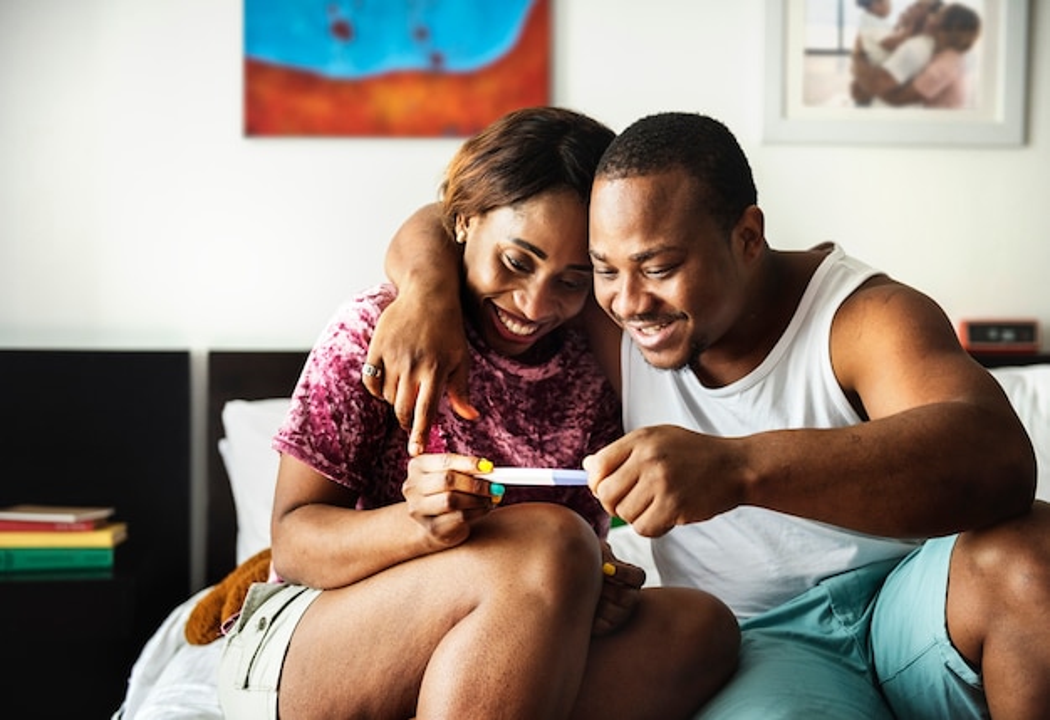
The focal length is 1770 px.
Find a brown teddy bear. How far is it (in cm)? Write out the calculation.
Location: (225, 600)
Edge pixels: (188, 640), (269, 549)
Span in the image = sqrt((269 - 188)^2 + (640 - 549)^2) = 122 px
Real span: about 14.0 cm
Distance = focal length * real span / span in the image = 1770 * 14.0 / 122 = 203.1 cm
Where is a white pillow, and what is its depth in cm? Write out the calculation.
Location: (252, 467)
Edge pixels: (250, 556), (254, 400)
Span in the image = sqrt((254 - 250)^2 + (556 - 400)^2) = 156 px
Real span: about 20.5 cm
Distance = focal length * real span / span in the image = 1770 * 20.5 / 156 = 232.6 cm
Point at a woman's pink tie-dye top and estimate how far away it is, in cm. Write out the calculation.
Location: (499, 393)
Edge pixels: (294, 403), (619, 427)
Span in the image = sqrt((619 - 294)^2 + (427 - 403)^2) = 326 px
Real span: about 29.6 cm
Distance = focal length * real span / span in the image = 1770 * 29.6 / 326 = 160.7 cm
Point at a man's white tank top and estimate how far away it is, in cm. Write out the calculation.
Location: (745, 408)
Edge pixels: (742, 616), (836, 247)
Span in the image = sqrt((836 - 742)^2 + (616 - 247)^2) = 381 px
Real span: about 34.7 cm
Distance = focal length * real span / span in the image = 1770 * 34.7 / 381 = 161.2 cm
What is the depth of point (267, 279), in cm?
250.8
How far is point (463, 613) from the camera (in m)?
1.377
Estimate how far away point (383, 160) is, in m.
2.513
